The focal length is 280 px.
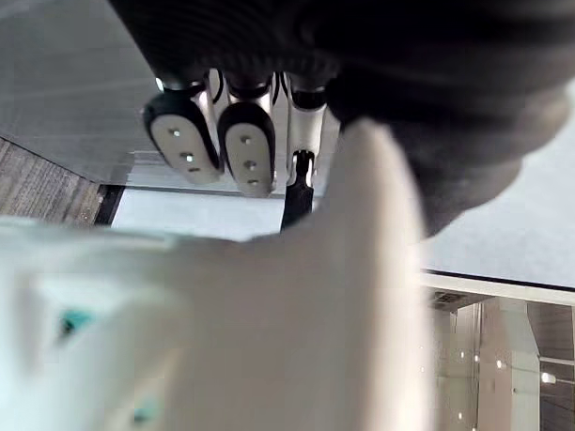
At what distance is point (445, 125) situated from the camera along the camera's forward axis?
45mm

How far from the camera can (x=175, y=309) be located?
9.8 centimetres

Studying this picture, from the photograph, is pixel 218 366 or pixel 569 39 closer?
pixel 569 39

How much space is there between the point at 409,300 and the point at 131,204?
774 mm

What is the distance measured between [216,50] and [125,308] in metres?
0.093

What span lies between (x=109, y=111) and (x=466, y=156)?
0.422 meters

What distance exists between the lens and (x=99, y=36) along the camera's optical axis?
0.240 meters

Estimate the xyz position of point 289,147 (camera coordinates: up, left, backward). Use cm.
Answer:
(2.5, -0.1, -10.4)

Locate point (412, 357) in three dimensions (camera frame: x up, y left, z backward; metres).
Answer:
(-0.039, -0.035, -0.077)

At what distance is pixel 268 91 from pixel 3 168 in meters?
0.718

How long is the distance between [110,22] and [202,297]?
0.243m

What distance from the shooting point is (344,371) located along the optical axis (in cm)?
7.5

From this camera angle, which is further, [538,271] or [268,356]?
[538,271]

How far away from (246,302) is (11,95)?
482 millimetres

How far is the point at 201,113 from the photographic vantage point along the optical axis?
0.265 ft

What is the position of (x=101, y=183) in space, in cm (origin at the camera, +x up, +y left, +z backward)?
(7.9, 46.6, -71.8)

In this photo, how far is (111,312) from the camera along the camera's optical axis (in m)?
0.104

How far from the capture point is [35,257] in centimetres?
11.7

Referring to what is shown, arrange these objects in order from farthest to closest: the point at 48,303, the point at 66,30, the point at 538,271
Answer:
the point at 538,271 > the point at 66,30 > the point at 48,303

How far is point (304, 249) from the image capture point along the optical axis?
68mm

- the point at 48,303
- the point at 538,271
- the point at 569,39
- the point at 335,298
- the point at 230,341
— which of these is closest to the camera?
the point at 569,39

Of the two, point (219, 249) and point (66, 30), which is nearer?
point (219, 249)

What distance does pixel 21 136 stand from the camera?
0.508 m
